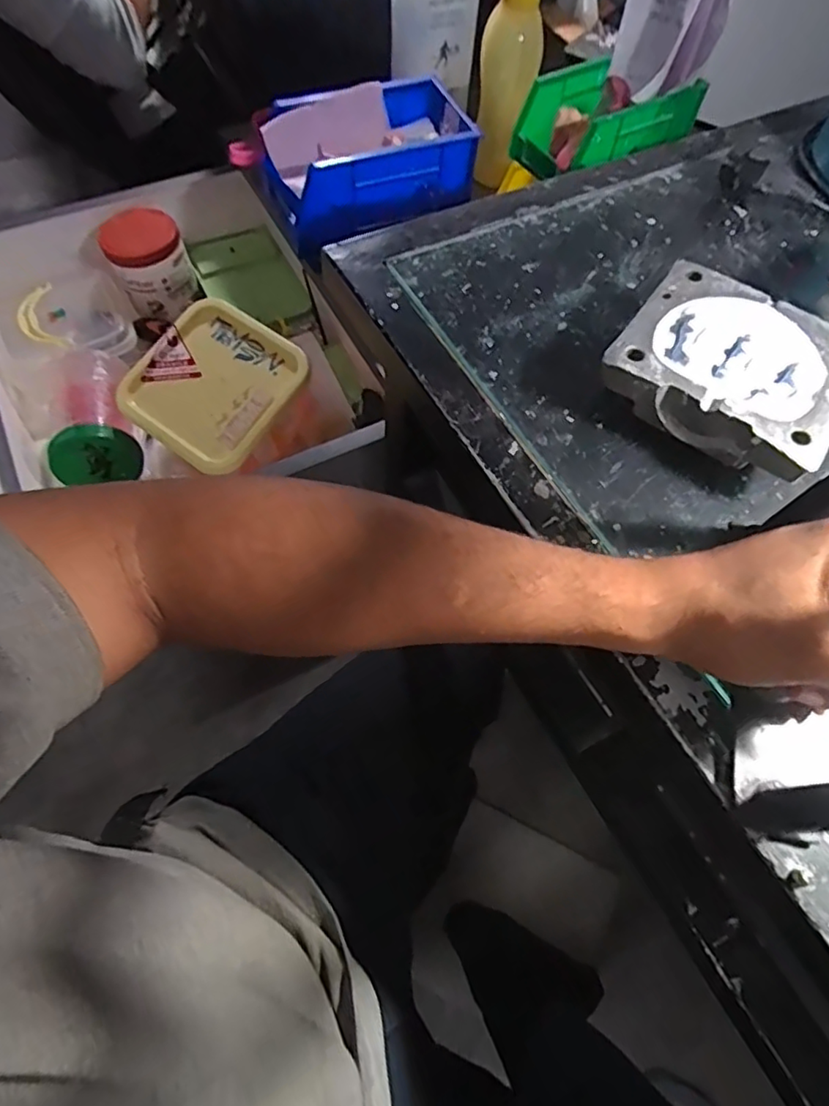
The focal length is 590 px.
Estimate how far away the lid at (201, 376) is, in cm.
65.0
